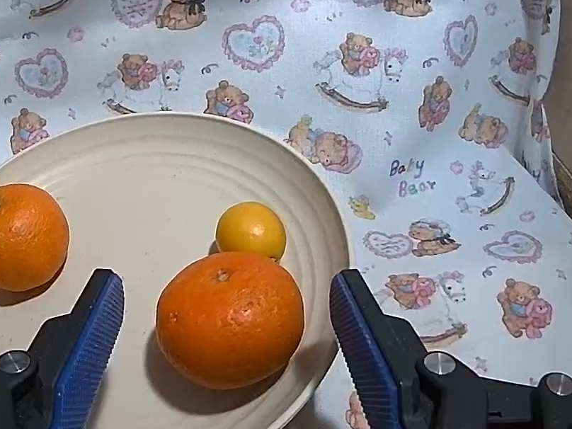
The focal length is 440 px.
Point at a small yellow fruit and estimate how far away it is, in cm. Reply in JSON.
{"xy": [248, 225], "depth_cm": 17.0}
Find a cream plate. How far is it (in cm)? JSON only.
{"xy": [142, 187], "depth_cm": 22.3}
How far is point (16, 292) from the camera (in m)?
0.18
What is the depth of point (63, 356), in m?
0.08
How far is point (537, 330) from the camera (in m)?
0.15
